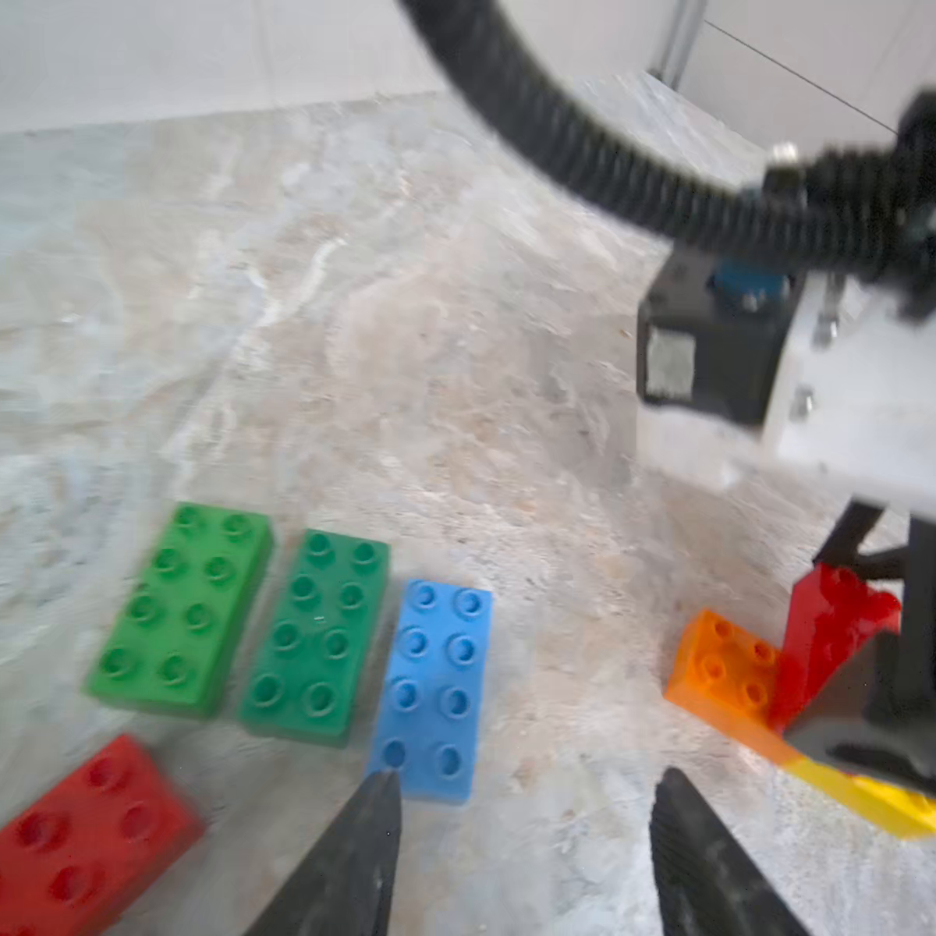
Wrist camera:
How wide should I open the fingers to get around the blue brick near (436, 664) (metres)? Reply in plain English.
The blue brick near (436, 664) is roughly 0.030 metres across.
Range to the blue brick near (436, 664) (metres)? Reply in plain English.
Looking through the camera, the blue brick near (436, 664) is about 0.170 metres away.
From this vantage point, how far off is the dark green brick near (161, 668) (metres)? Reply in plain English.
The scene depth at the dark green brick near (161, 668) is 0.151 metres.
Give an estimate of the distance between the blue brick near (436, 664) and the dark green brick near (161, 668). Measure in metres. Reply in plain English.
The Euclidean distance from the blue brick near (436, 664) to the dark green brick near (161, 668) measures 0.079 metres.
